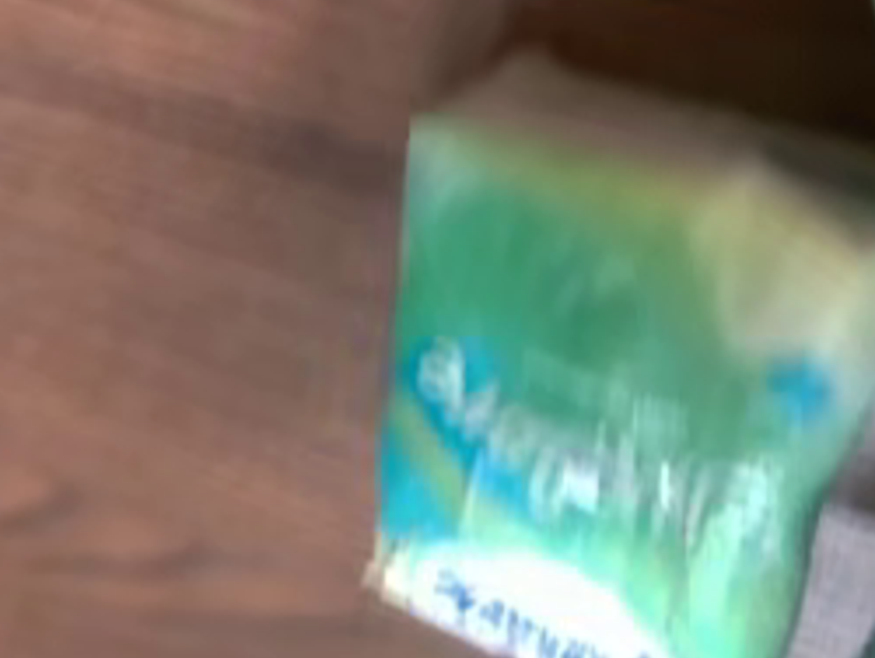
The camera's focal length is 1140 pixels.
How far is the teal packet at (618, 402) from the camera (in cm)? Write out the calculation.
Physical size ≈ 4.7 cm
Edges: (398, 342), (837, 463)
Apparent size = sqrt((837 - 398)^2 + (463 - 342)^2) = 455 px
Depth = focal length * physical size / apparent size = 1140 * 4.7 / 455 = 11.8 cm
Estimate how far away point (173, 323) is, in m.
0.191
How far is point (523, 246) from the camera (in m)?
0.120
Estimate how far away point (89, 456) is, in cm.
21.7
